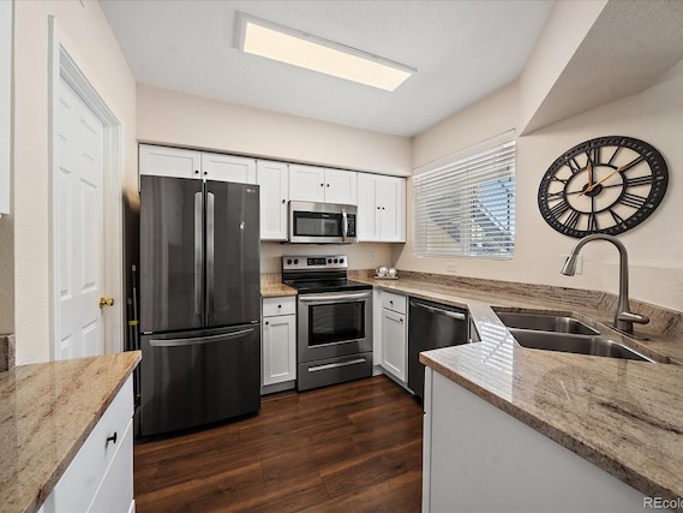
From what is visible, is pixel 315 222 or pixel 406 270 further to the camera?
pixel 406 270

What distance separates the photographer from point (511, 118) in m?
2.28

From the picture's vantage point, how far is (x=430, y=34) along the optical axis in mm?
1735

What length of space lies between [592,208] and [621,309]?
30.7 inches

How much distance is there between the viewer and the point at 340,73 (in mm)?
2097

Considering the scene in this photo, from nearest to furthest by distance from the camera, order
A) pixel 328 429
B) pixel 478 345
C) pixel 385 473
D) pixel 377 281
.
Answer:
pixel 478 345
pixel 385 473
pixel 328 429
pixel 377 281

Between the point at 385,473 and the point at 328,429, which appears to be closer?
the point at 385,473

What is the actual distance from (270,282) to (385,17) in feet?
7.51

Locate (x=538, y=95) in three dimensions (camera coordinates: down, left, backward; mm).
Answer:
(-1004, -1225, -1802)

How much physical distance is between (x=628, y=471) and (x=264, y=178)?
2.73 meters

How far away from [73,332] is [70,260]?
35cm

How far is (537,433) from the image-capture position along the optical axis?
63 cm

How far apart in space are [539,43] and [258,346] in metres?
2.73

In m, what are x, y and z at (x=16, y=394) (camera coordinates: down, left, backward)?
(0.36, 0.85, -0.73)

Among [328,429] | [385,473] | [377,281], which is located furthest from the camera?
[377,281]

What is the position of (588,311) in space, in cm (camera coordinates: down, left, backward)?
(32, -142, -167)

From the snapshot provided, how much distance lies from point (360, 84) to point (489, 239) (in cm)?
168

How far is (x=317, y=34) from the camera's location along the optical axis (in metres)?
1.72

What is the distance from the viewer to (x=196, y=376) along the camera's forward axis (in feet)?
6.36

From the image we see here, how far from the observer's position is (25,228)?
0.91 meters

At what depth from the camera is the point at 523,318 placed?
1.73m

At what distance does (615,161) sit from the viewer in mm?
1681
